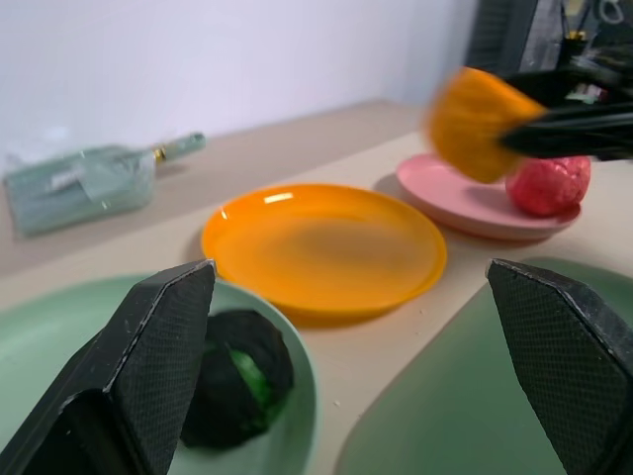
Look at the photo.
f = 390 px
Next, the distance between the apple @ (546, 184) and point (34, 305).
0.430 m

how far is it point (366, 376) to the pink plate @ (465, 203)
0.271 m

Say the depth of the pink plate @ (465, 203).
0.425 m

